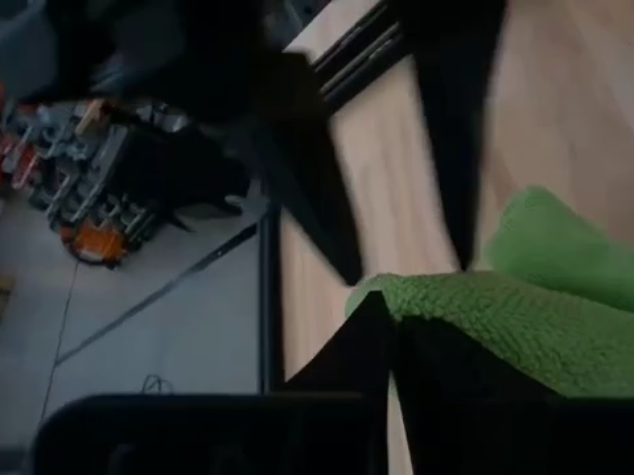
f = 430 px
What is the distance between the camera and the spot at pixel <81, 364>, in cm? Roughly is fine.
Depth: 322 centimeters.
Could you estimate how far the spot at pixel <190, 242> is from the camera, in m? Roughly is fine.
That's 2.57 meters.
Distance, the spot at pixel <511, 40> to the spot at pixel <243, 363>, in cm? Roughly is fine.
Looks like 176 centimeters.
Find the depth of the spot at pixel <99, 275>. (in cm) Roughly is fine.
I'd estimate 352 centimeters.
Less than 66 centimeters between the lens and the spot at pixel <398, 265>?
Yes.
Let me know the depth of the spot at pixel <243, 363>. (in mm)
Roughly 1875 millimeters from the viewpoint.
